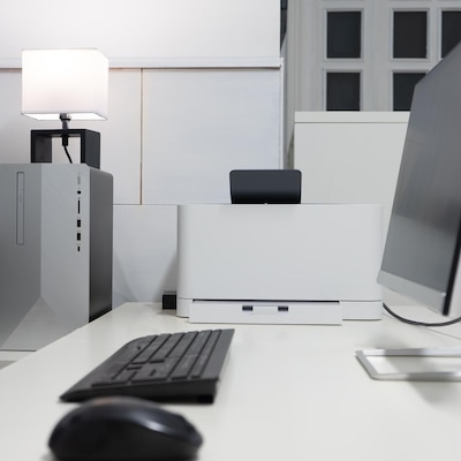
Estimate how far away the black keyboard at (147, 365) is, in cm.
72.2
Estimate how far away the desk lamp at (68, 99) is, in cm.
145.7
